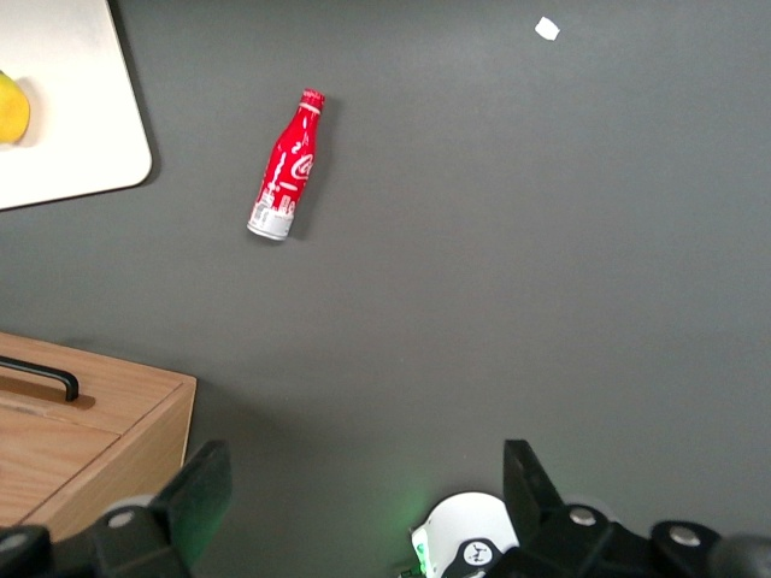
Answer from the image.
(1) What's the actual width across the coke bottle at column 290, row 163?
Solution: Something like 49mm.
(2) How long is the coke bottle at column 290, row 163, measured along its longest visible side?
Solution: 186mm.
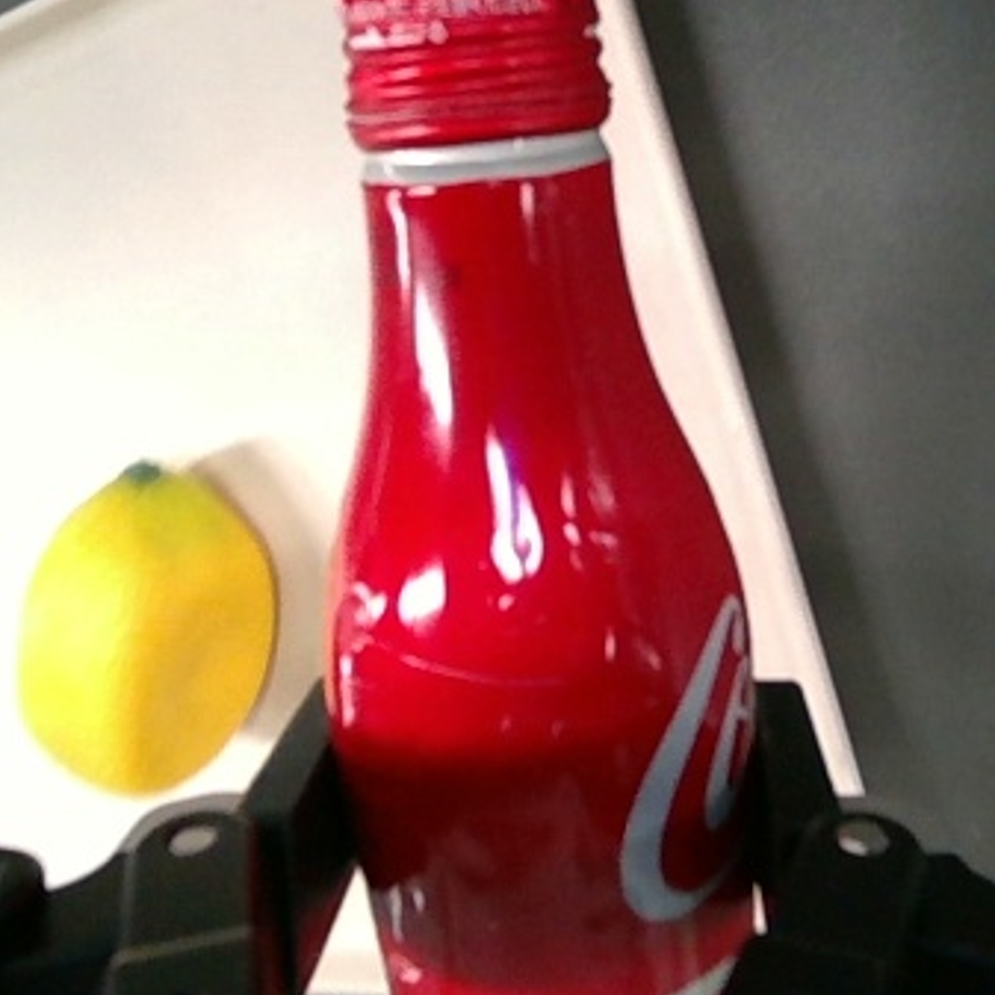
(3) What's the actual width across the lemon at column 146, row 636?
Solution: Something like 58mm.
